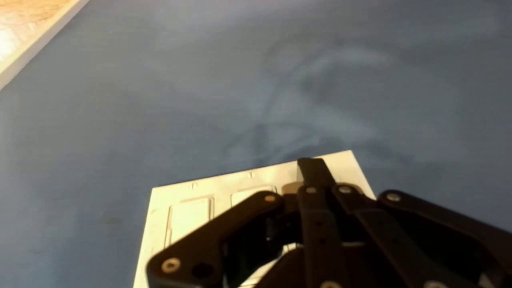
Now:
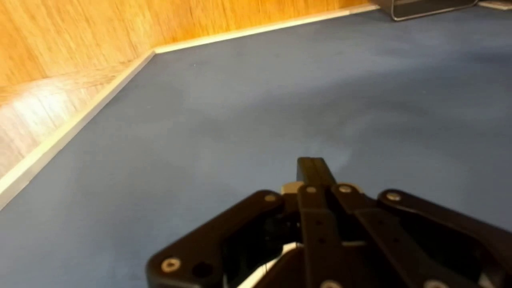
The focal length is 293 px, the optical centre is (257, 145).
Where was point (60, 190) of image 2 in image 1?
[9, 129]
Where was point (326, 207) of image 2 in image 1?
on the gripper
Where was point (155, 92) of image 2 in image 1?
[116, 15]
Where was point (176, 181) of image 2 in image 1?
[152, 110]
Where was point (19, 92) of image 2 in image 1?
out of view
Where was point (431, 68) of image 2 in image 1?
out of view
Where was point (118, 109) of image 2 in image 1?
[73, 37]
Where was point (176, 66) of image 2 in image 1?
out of view
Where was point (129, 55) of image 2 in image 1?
out of view
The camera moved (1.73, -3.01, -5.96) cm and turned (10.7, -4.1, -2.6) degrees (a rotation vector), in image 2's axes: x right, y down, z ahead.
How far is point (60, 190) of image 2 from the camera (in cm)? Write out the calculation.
Match in image 1: (9, 129)
Lens distortion: small
Corrected for the turn = (9, 129) rotated by (-10.7, 4.1, 2.6) degrees = (42, 173)
Disparity in x = 42 - 60 = -18 px
Pixels from centre = 42 - 257 = -215 px
Depth = (focal length · move right - pixels from centre · move ahead) / disparity = (293 · 1.73 - (-215) · (-5.96)) / (-18) = (506.89 - 1281.4) / (-18) = -774.51 / (-18) = 43.0 cm
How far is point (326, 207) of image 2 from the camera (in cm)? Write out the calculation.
Match in image 1: it moves with the camera, so can't triangulate
Depth ≈ 11.3 cm
